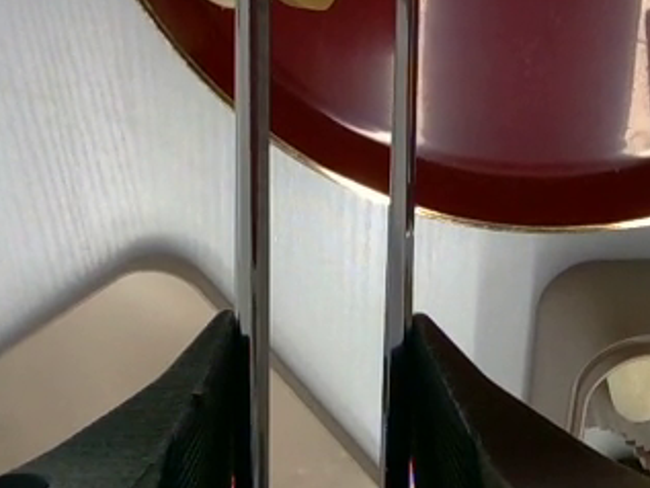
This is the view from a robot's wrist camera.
<question>Can you tell how far the surface at (273,111) is from the camera?</question>
<answer>0.262 metres</answer>
<question>Give me the depth of the surface at (452,68).</question>
<answer>0.265 metres</answer>
<question>Would you say the surface at (462,214) sits under 0.2 metres away from the camera? Answer yes or no.</question>
<answer>no</answer>
<question>Give me the depth of the surface at (599,113).</question>
<answer>0.271 metres</answer>
